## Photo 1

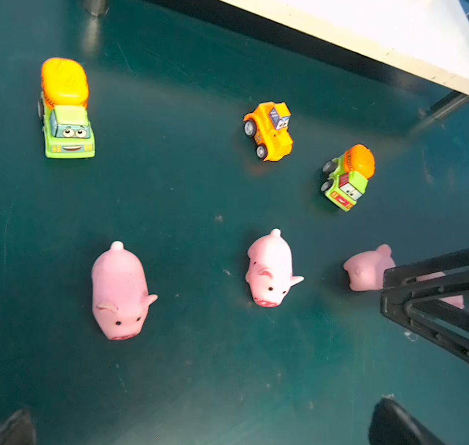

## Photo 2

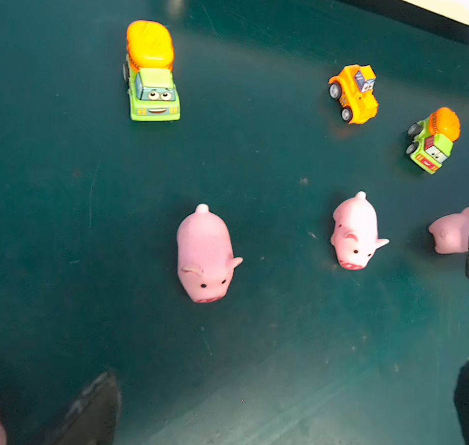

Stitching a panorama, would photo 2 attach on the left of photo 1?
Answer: yes
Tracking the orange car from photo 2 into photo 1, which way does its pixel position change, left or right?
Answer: left
